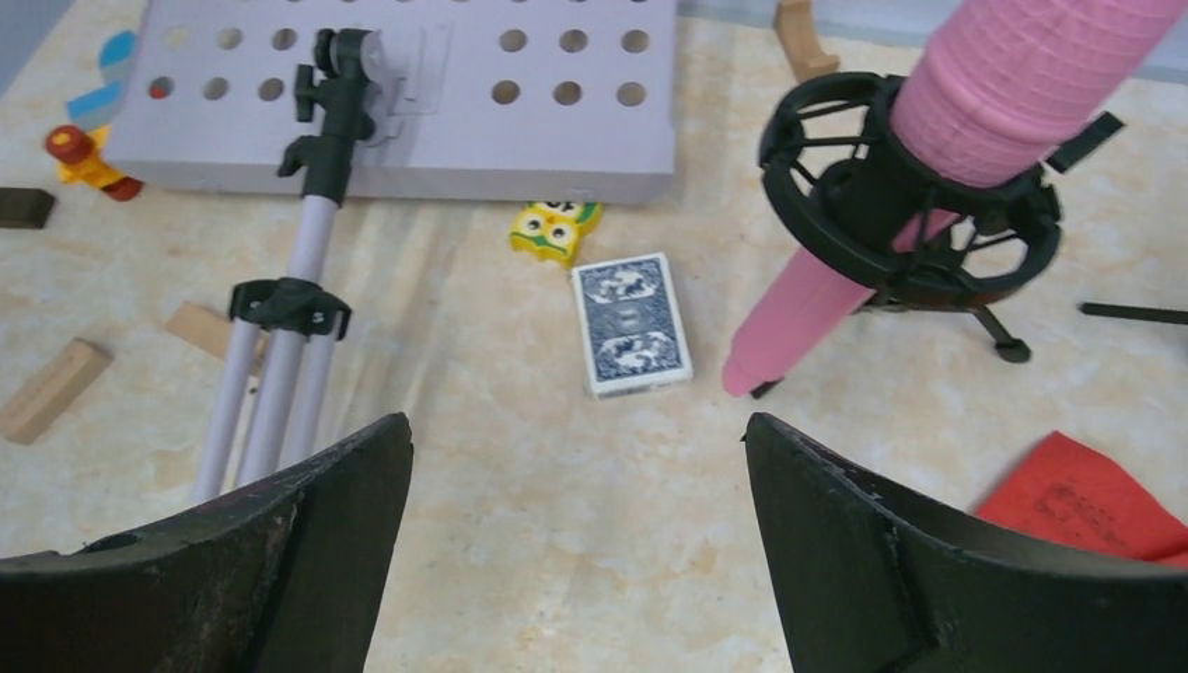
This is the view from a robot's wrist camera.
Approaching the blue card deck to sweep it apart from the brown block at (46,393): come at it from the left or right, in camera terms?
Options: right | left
left
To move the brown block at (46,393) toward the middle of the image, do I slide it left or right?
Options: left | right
right
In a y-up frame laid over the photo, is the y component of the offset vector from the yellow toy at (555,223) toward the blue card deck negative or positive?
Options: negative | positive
negative
